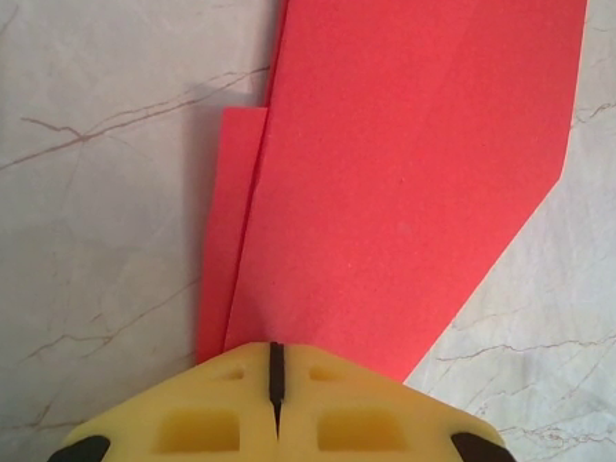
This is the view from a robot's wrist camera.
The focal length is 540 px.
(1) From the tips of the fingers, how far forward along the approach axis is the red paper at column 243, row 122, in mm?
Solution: 13 mm
